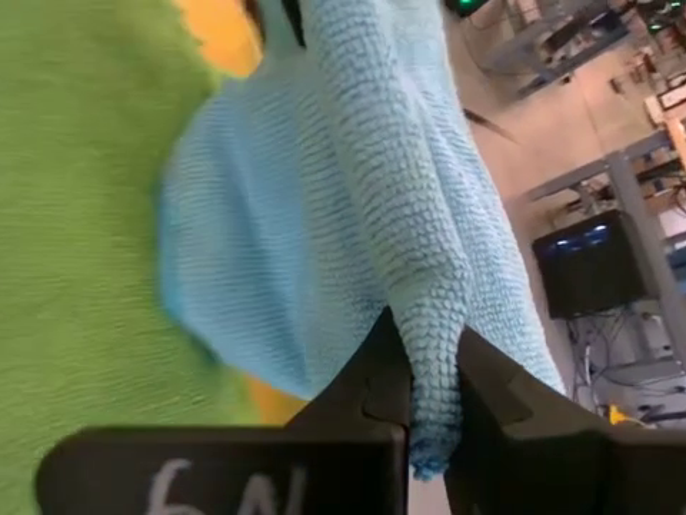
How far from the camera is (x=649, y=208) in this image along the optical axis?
4.811 feet

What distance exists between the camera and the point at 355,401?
64 mm

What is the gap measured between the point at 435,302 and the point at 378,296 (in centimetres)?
1.9

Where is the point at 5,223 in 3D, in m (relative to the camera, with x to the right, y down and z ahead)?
(-0.078, -0.008, 0.108)

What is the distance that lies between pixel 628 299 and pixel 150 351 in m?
1.550

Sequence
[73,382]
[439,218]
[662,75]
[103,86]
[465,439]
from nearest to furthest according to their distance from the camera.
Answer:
[465,439]
[439,218]
[73,382]
[103,86]
[662,75]

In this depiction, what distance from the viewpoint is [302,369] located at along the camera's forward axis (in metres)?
0.127

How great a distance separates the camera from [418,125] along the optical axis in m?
0.093

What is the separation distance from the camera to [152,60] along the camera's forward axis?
149 millimetres

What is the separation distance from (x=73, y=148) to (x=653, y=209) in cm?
173.6

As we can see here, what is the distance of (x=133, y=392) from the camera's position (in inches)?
4.74

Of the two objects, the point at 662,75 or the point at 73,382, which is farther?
the point at 662,75

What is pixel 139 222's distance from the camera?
0.135m

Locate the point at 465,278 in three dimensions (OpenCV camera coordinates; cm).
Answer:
(2.3, 0.4, 8.8)

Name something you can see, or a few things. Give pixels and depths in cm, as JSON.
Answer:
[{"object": "green towel", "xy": [35, 200], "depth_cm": 11.5}]

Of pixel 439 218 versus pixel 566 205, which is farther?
pixel 566 205

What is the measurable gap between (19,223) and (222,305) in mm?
52

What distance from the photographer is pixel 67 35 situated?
0.427 ft
